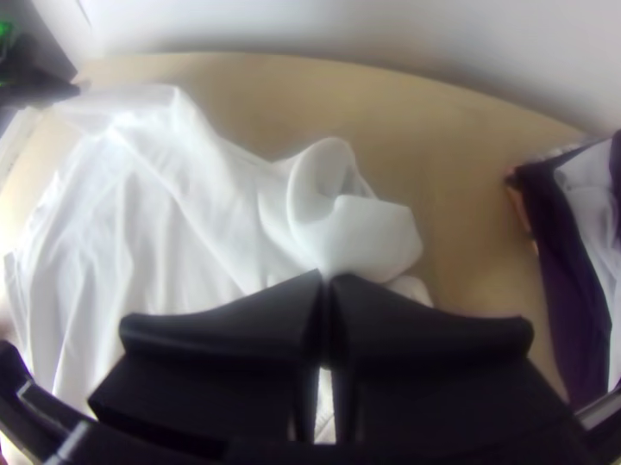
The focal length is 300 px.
What distance separates point [175, 33] from the camera?
a. 9.4 centimeters b. 57.9 centimeters c. 31.6 centimeters d. 17.3 centimeters

b

Point [386, 136] vs point [459, 244]: is the first one nearer the camera?
a. Yes b. No

b

Along the viewing direction, how far away is point [271, 62]?
a. 60.5 centimeters b. 35.9 centimeters

b

What is the true 3D distance from point [459, 244] to point [271, 62]?
a. 33.3 centimeters b. 101.6 centimeters c. 58.2 centimeters

a

How far away does point [552, 157] sit from the point where this was shot?
a. 77.2 centimeters b. 20.9 centimeters c. 40.2 centimeters

b

Say the depth of point [467, 263].
a. 5.1 centimeters b. 22.4 centimeters c. 10.7 centimeters d. 46.7 centimeters

b

